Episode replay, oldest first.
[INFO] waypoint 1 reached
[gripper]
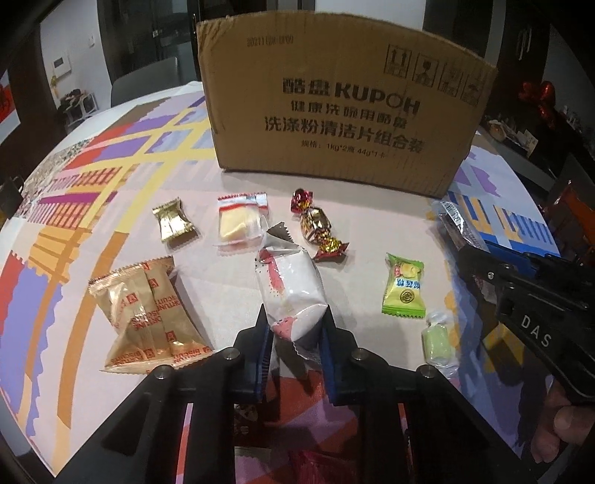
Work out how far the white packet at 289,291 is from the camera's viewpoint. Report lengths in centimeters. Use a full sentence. In camera coordinates, the white packet at 289,291 has a depth of 9.2 centimetres.
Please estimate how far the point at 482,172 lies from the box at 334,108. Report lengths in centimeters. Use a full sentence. The distance from the point at 482,172 to the box at 334,108 is 27.4 centimetres.
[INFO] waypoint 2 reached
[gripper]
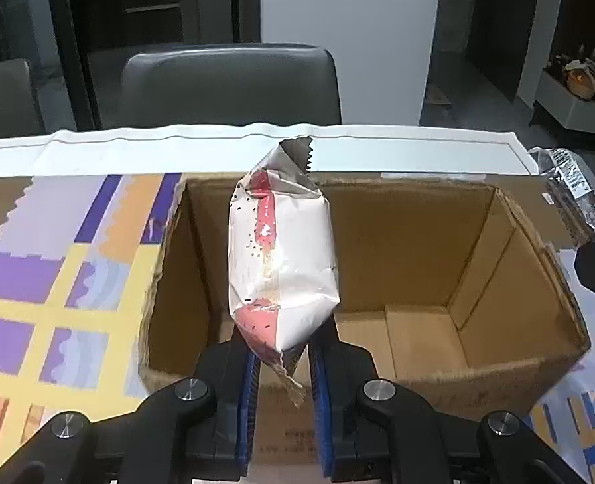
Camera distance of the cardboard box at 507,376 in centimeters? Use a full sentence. Relative to the camera, the cardboard box at 507,376 sits at a depth of 17.1 centimetres.
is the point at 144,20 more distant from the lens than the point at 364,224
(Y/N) Y
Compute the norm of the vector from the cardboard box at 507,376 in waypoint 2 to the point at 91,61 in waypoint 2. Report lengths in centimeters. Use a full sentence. Taking depth into account, the cardboard box at 507,376 in waypoint 2 and the point at 91,61 in waypoint 2 are 343.3 centimetres apart.
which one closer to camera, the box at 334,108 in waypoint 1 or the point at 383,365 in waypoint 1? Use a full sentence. Weighing the box at 334,108 in waypoint 1 against the point at 383,365 in waypoint 1 for camera distance, the nearer is the point at 383,365 in waypoint 1.
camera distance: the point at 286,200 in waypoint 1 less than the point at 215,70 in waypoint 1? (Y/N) N
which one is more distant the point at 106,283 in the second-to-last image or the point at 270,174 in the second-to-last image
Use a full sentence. Of the point at 106,283 in the second-to-last image and the point at 270,174 in the second-to-last image, the one sitting further away is the point at 270,174 in the second-to-last image.
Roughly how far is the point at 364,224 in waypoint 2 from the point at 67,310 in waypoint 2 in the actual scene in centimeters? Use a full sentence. distance from the point at 364,224 in waypoint 2 to the point at 67,310 in waypoint 2 is roughly 29.7 centimetres
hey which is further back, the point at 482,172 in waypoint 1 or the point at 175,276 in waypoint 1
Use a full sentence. Of the point at 482,172 in waypoint 1 and the point at 175,276 in waypoint 1, the one sitting further away is the point at 482,172 in waypoint 1.
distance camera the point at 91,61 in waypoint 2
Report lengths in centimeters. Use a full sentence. From the lens, the point at 91,61 in waypoint 2 is about 273.0 centimetres away.
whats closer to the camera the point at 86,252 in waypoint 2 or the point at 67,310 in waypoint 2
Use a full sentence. Between the point at 86,252 in waypoint 2 and the point at 67,310 in waypoint 2, the one closer to the camera is the point at 67,310 in waypoint 2.
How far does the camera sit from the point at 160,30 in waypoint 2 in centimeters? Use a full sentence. The camera is separated from the point at 160,30 in waypoint 2 by 281.9 centimetres.
